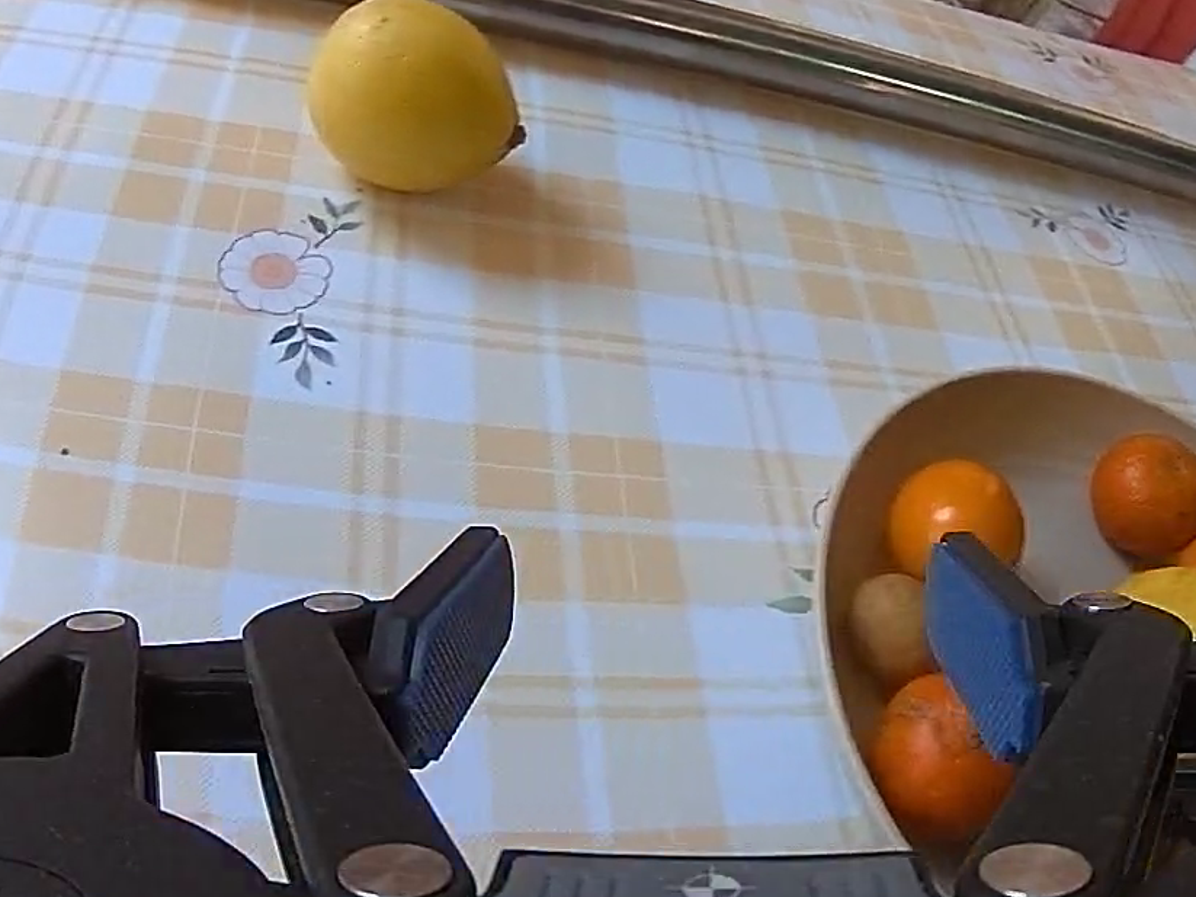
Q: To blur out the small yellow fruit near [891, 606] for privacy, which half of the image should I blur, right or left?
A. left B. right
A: B
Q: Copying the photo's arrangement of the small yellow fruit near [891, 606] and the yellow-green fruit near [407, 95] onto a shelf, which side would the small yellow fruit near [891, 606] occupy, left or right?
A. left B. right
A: B
